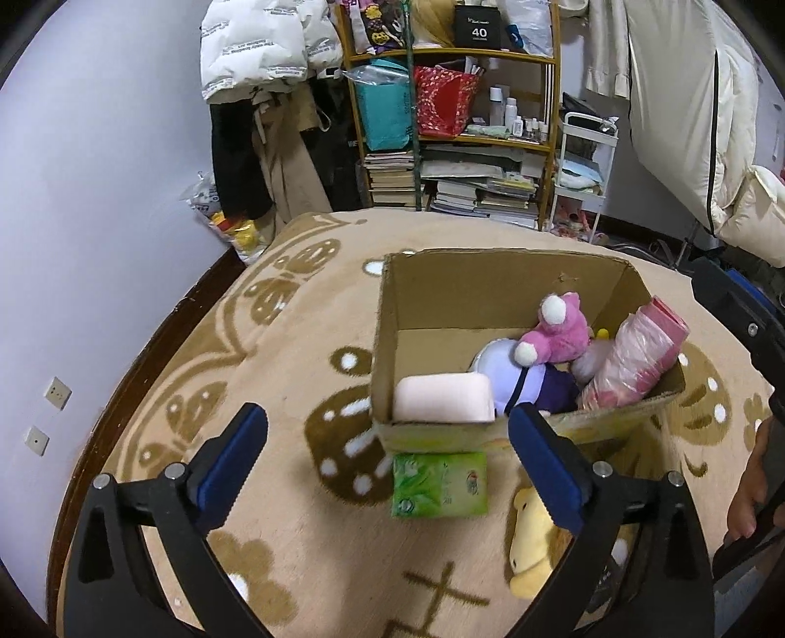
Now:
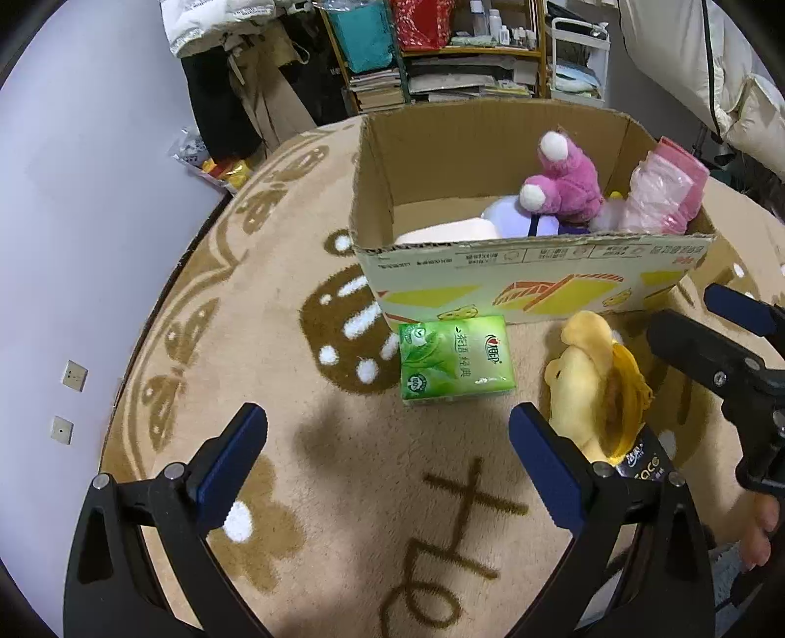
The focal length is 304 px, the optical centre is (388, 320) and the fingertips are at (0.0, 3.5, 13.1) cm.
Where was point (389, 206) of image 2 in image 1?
[395, 334]
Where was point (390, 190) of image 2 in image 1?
[397, 318]
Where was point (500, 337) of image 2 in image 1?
[479, 473]
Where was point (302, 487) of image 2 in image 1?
[298, 573]
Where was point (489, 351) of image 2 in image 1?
[469, 484]
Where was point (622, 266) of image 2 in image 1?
[593, 423]
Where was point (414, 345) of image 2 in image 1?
[407, 475]
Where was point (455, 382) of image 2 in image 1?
[438, 508]
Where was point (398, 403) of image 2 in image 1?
[387, 515]
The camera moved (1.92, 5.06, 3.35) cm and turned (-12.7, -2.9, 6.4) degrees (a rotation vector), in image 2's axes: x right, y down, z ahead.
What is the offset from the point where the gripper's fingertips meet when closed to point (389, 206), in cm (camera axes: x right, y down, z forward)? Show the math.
Same point in image 1: (395, 334)
Lens distortion: too large to triangulate
Estimated depth ≈ 25.9 cm
Right of the camera ≈ 0.1 cm
Down from the camera ≈ -10.2 cm
Offset = (right, down, depth) - fingertips = (0.1, -10.2, 25.9) - (0.0, 3.5, 13.1) = (0.1, -13.7, 12.8) cm
Between the fingers? no
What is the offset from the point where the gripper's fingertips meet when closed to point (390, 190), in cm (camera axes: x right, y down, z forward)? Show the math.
Same point in image 1: (397, 318)
Lens distortion: too large to triangulate
Estimated depth ≈ 26.7 cm
Right of the camera ≈ 0.2 cm
Down from the camera ≈ -12.2 cm
Offset = (right, down, depth) - fingertips = (0.2, -12.2, 26.7) - (0.0, 3.5, 13.1) = (0.2, -15.7, 13.6) cm
Between the fingers? no
